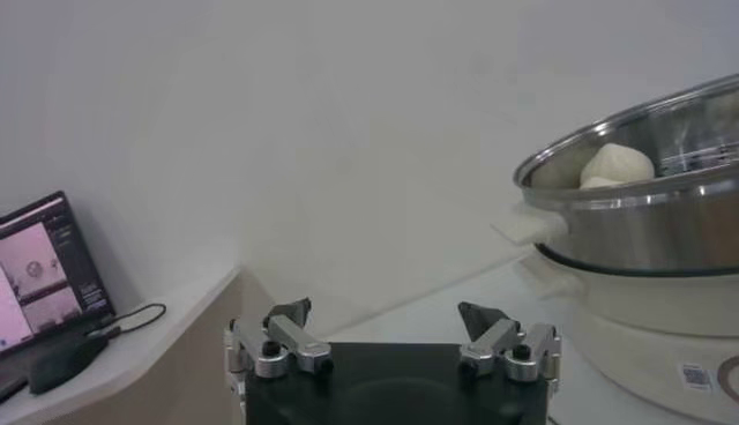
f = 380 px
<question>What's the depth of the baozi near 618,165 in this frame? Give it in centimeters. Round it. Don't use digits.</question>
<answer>forty-three centimetres</answer>
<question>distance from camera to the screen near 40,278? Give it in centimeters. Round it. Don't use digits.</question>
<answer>seventy-five centimetres</answer>
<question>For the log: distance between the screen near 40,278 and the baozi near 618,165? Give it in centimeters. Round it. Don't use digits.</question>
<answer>one hundred centimetres</answer>
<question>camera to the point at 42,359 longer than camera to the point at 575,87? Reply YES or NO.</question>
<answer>NO</answer>
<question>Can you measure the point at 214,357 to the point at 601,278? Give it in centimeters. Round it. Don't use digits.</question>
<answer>seventy-six centimetres</answer>
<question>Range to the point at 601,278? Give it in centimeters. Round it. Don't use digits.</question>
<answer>thirty-one centimetres</answer>
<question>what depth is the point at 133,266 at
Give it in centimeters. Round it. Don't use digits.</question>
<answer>seventy-seven centimetres</answer>
